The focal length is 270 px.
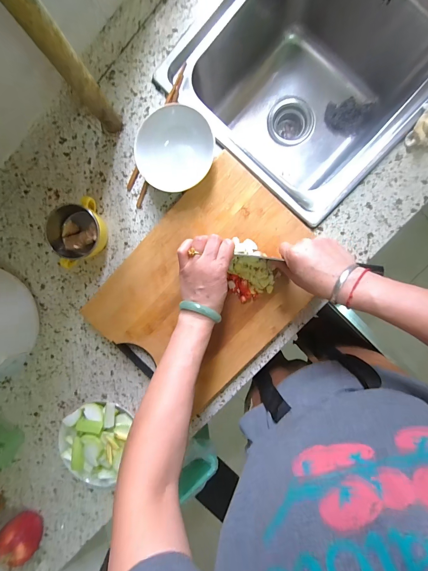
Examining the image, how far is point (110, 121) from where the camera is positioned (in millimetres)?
465

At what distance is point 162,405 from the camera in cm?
33.6

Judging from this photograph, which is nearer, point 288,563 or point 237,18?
point 288,563

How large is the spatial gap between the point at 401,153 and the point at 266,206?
24.9 centimetres

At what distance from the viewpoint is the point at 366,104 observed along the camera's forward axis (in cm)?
62.4

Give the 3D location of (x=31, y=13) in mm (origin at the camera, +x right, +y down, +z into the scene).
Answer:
(-185, -274, 274)

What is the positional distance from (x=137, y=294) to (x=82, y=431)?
26.8 centimetres

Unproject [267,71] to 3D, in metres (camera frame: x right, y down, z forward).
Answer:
(0.131, -0.522, 0.663)

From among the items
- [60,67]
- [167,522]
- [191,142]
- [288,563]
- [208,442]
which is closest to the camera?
[288,563]

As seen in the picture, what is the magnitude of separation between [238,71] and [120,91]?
294 millimetres

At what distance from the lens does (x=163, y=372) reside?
1.187ft

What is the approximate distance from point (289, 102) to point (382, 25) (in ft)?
0.74

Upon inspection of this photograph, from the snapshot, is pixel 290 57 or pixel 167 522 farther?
pixel 290 57

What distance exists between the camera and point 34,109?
45.8 centimetres

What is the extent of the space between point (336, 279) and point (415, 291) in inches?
3.29

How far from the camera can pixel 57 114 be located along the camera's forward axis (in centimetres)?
48.2

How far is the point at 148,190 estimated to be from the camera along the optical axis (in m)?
0.51

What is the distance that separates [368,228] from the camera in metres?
0.48

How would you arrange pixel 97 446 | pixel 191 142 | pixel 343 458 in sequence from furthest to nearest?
pixel 97 446, pixel 191 142, pixel 343 458

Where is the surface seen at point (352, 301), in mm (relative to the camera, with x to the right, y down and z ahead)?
(171, 20, 335)

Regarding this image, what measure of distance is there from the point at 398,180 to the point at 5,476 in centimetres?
96.6

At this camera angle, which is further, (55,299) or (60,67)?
(55,299)

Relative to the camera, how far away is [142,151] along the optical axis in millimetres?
440
